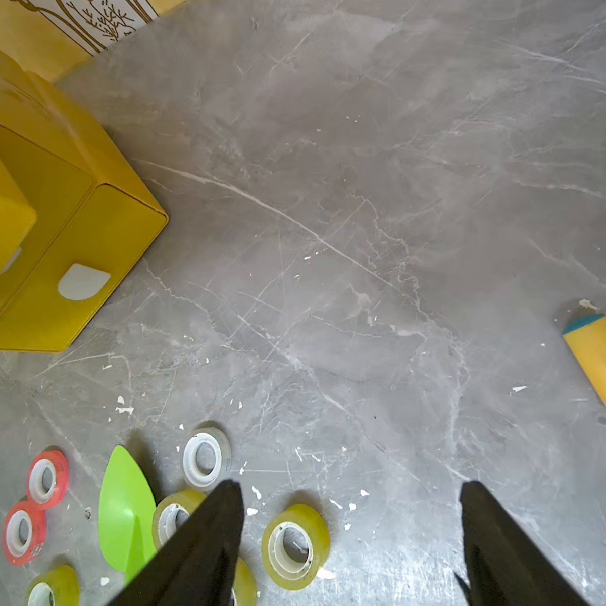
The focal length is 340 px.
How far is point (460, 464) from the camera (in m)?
0.233
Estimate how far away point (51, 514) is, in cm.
34.6
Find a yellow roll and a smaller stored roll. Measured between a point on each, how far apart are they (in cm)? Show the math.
Yellow roll: at (291, 573), depth ≈ 24.3 cm
Smaller stored roll: at (177, 506), depth ≈ 28.6 cm
Offset across the image ≈ 10.4 cm
Depth offset = 28.6 - 24.3 = 4.3 cm
Total distance = √(offset across the image² + depth offset²) = √(10.4² + 4.3²) = 11.3 cm
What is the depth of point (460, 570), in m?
0.223
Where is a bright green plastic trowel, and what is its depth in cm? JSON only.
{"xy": [127, 501], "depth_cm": 31.1}
